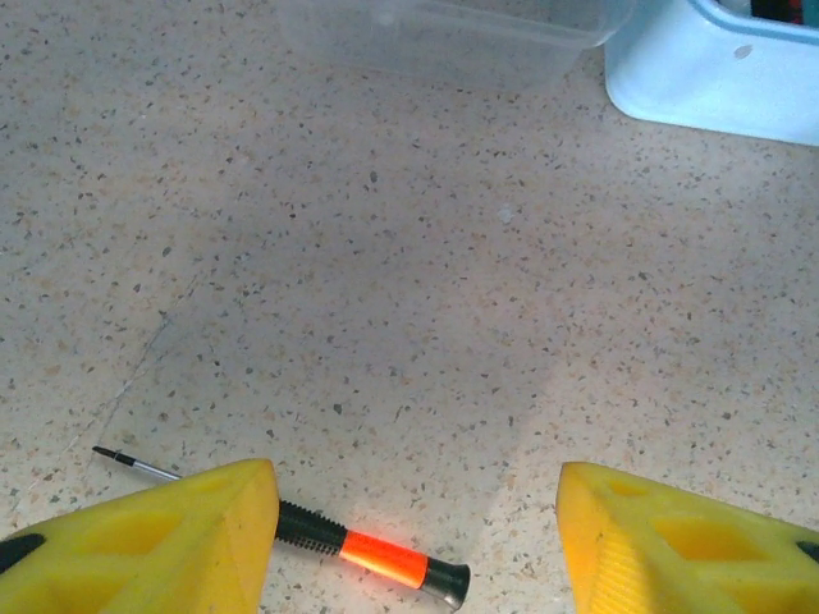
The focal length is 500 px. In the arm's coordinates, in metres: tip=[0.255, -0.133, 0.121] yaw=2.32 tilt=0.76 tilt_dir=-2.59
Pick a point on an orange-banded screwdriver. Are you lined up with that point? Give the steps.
Orange-banded screwdriver: at (373, 554)
Where the gripper would land if lowered vertically: (364, 465)
Gap right in the picture ≈ 0.003 m
Gap up in the picture ≈ -0.031 m
Picture right, in the arm's axes = (cos(yaw), sin(yaw)) = (cos(2.32), sin(2.32)) = (-0.681, 0.732)
Picture up, in the arm's axes = (-sin(yaw), cos(yaw)) = (-0.732, -0.681)
Move = gap right × picture right + gap up × picture up = 0.003 × (-0.681, 0.732) + (-0.031) × (-0.732, -0.681) = (0.021, 0.023) m
New position = tip + move = (0.255, -0.133) + (0.021, 0.023) = (0.276, -0.110) m
Distance to move = √(0.021² + 0.023²) = 0.031 m
Lined up (within 0.02 m)? 0.031 ≥ 0.02, so no
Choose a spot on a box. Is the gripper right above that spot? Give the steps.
Box: at (717, 77)
Where the gripper would land if lowered vertically: (364, 465)
Gap right in the picture ≈ 0.146 m
Gap up in the picture ≈ 0.166 m
Picture right, in the arm's axes = (cos(yaw), sin(yaw)) = (cos(2.32), sin(2.32)) = (-0.681, 0.732)
Picture up, in the arm's axes = (-sin(yaw), cos(yaw)) = (-0.732, -0.681)
Move = gap right × picture right + gap up × picture up = 0.146 × (-0.681, 0.732) + 0.166 × (-0.732, -0.681) = (-0.221, -0.006) m
New position = tip + move = (0.255, -0.133) + (-0.221, -0.006) = (0.034, -0.139) m
Distance to move = √((-0.221)² + (-0.006)²) = 0.221 m
Lined up (within 0.02 m)? 0.221 ≥ 0.02, so no
